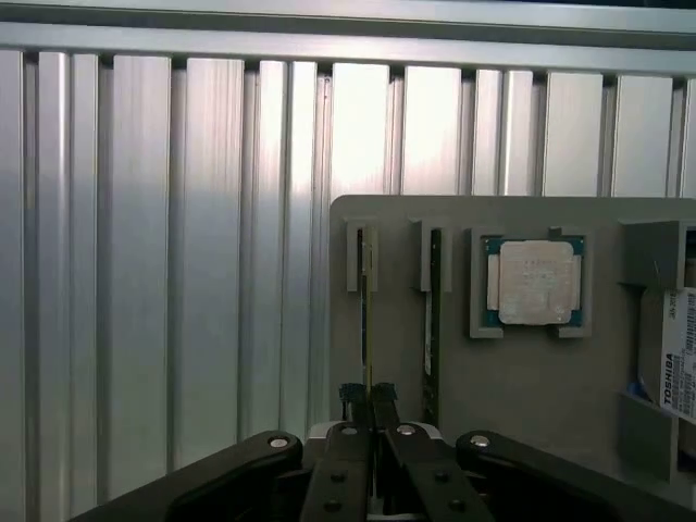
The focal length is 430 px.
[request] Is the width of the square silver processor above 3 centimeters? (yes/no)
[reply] Yes
